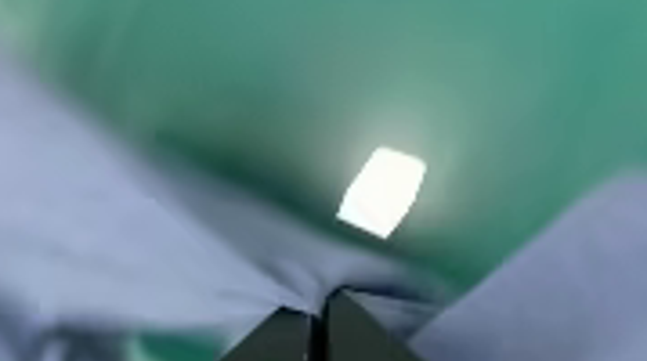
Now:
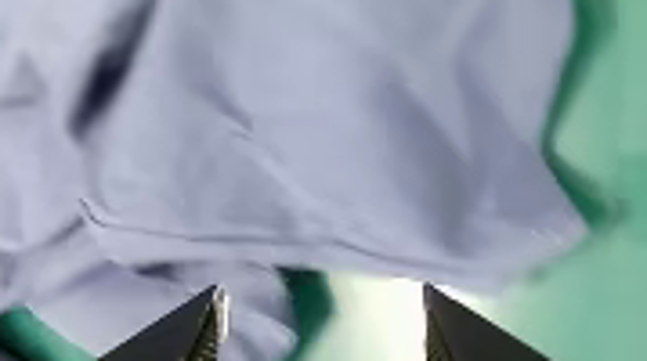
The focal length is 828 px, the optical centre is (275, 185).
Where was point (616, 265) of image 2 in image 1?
out of view
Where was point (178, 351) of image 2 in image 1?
on the gripper
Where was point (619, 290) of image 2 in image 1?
out of view
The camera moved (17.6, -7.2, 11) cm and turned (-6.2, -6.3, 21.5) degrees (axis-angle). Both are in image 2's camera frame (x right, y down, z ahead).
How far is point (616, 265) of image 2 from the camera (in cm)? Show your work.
Same point in image 1: out of view, so can't triangulate
Estimated depth ≈ 29.2 cm
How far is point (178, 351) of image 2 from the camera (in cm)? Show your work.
Same point in image 1: it moves with the camera, so can't triangulate
Estimated depth ≈ 13.3 cm
